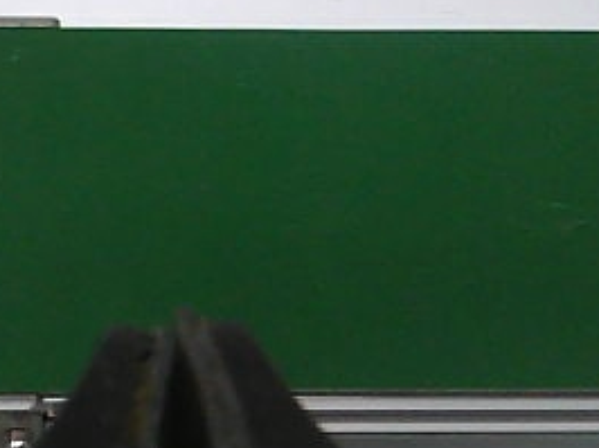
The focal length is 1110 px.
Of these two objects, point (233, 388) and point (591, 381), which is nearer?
point (233, 388)

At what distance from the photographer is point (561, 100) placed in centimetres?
40.4

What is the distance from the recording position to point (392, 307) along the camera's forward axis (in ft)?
1.110

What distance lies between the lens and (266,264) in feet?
1.121

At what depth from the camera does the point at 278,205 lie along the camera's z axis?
357mm

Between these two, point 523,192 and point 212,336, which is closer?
point 212,336

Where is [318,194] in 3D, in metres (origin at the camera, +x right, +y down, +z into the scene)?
(0.006, -0.010, 0.361)

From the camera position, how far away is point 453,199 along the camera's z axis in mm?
368

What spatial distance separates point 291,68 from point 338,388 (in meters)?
0.128

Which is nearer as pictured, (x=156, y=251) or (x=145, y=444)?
(x=145, y=444)

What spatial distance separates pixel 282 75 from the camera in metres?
0.393

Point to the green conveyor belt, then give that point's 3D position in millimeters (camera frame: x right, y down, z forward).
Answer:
[345,208], at (15, -5, 360)

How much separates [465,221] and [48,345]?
13.8 cm

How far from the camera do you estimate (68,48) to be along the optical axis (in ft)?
1.268

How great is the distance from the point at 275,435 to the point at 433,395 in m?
0.240

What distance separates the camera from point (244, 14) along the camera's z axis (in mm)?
512

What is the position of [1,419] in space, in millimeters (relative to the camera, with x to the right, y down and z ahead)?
(-81, 53, 299)

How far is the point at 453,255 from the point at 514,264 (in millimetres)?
19
